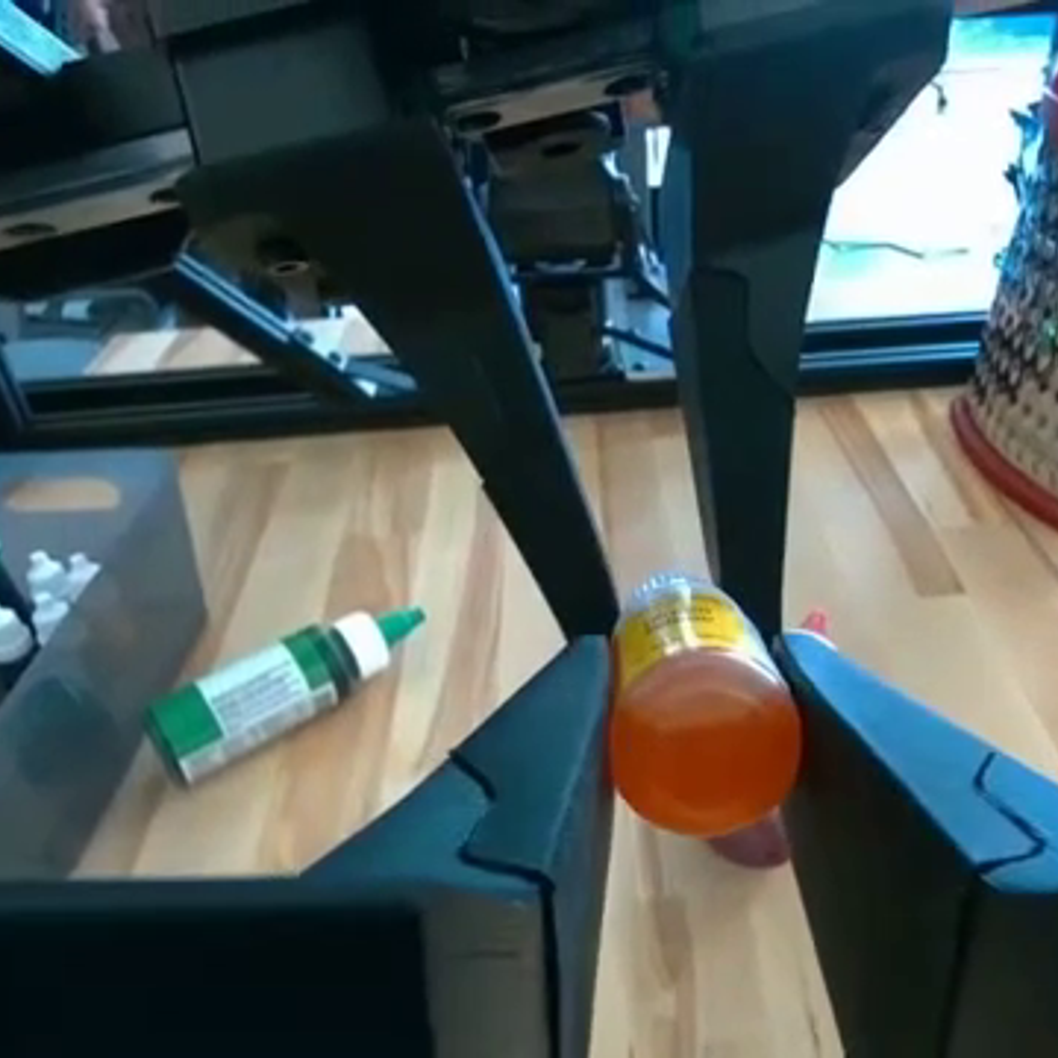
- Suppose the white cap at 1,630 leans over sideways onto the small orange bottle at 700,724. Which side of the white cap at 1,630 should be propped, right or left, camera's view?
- Right.
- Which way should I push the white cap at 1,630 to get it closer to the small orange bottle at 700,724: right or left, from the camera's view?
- Right.
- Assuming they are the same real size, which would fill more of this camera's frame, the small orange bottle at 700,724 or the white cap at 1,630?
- The small orange bottle.
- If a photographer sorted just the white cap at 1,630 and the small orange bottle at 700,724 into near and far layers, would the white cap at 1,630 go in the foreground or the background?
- The background.
